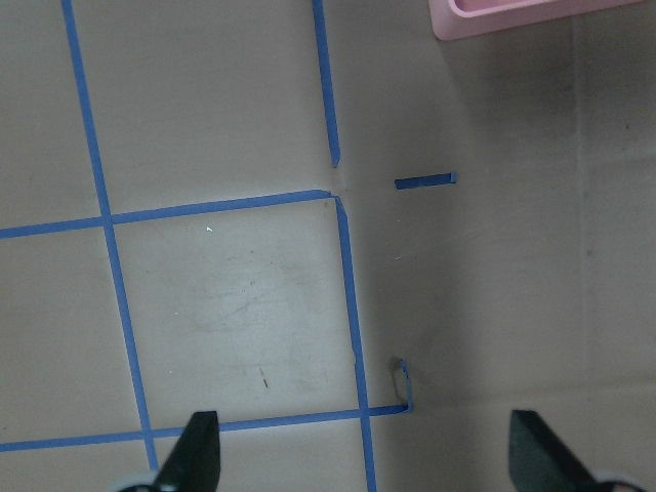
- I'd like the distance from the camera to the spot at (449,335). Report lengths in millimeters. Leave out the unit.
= 500
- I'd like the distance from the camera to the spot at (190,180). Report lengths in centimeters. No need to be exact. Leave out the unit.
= 48
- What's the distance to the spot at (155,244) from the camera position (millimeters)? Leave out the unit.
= 491
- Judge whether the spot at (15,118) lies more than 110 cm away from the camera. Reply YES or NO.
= NO.
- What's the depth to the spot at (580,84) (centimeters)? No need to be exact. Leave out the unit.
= 46
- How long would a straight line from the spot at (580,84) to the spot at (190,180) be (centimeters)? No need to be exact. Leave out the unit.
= 39
